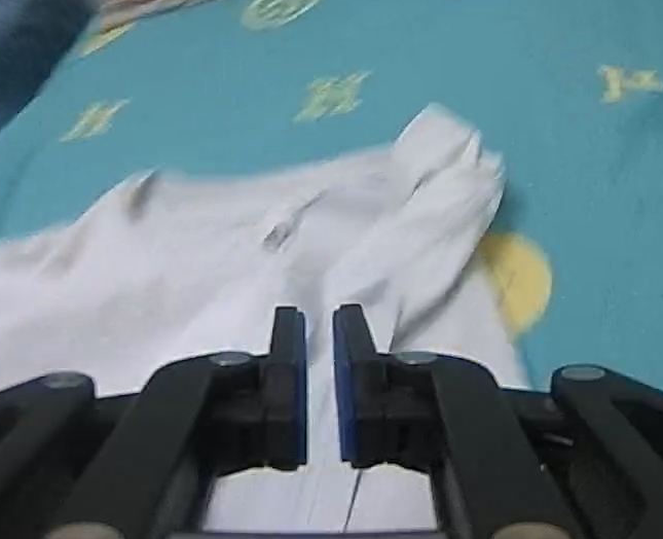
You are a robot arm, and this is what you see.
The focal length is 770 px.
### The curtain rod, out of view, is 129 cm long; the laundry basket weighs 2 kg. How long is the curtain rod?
The curtain rod is 129 cm long.

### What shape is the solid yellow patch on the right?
Round, like a disc

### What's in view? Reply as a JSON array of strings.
["white crumpled cloth", "teal patterned fabric", "black gripper"]

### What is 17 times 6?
102

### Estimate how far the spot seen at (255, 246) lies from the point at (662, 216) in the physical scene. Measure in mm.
213mm.

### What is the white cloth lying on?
Teal patterned fabric

